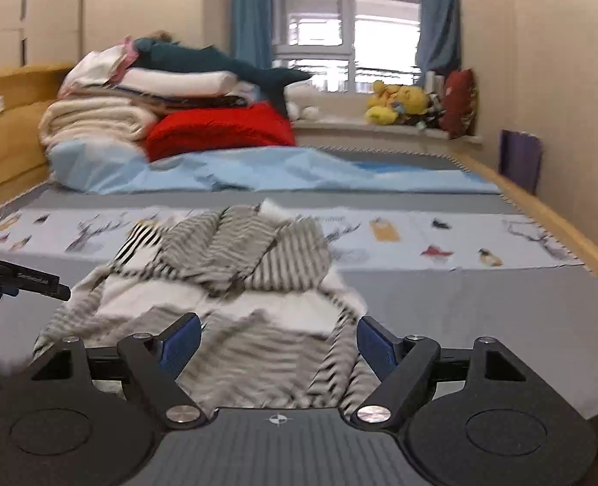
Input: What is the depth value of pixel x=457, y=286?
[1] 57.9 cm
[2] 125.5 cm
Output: [1]
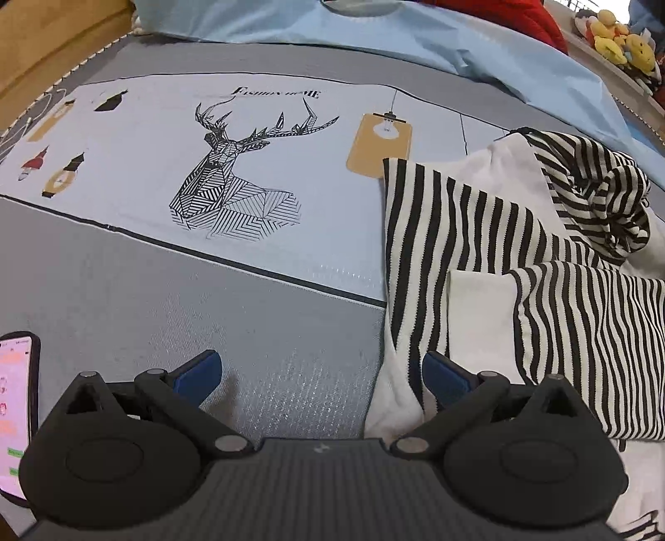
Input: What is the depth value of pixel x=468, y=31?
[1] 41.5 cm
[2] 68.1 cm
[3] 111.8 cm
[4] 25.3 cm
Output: [1]
